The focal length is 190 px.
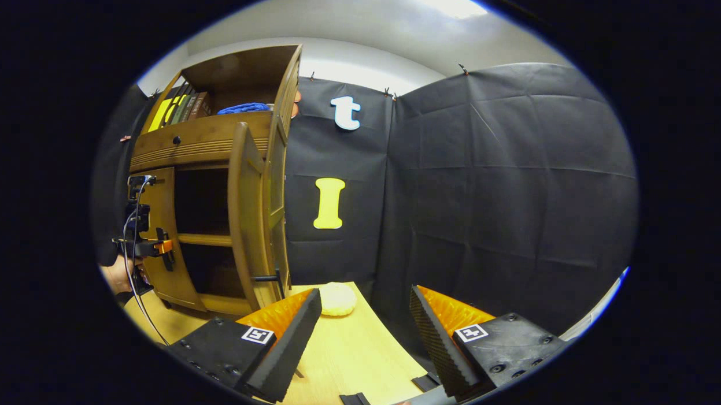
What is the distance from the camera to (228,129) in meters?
0.351

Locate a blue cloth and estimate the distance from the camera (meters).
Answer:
[244,108], 0.428 meters

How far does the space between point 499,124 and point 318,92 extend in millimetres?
1043

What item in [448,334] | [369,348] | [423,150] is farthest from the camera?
[423,150]

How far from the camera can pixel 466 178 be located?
702 mm

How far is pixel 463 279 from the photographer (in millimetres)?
668

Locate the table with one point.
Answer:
[351, 353]

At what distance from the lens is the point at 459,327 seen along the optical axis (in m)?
0.069

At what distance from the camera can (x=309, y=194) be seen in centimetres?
99.7

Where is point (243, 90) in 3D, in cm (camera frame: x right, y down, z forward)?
(-60.6, -66.0, 64.2)

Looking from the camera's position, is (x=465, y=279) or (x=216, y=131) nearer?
(x=216, y=131)

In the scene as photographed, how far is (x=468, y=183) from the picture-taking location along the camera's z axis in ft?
2.282

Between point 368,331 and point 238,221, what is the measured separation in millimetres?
618

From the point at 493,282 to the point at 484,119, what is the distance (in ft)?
2.534

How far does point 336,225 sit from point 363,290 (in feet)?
1.917

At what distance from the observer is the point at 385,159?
3.928 feet

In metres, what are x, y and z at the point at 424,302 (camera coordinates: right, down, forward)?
(0.046, 0.082, 0.110)

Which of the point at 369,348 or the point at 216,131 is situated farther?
the point at 369,348

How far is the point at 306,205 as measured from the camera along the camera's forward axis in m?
0.996
